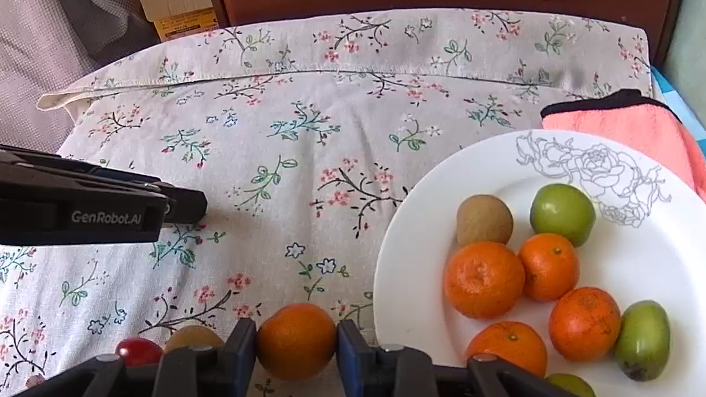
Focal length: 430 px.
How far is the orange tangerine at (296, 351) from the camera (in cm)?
14.0
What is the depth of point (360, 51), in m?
0.309
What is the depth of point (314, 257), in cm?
21.2
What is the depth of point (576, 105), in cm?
21.5
